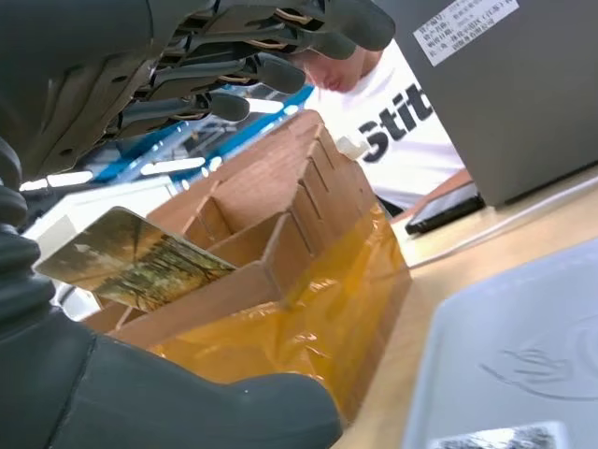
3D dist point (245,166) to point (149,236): 13.2 centimetres.
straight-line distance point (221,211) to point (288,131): 6.4 centimetres.
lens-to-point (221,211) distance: 25.1 centimetres.
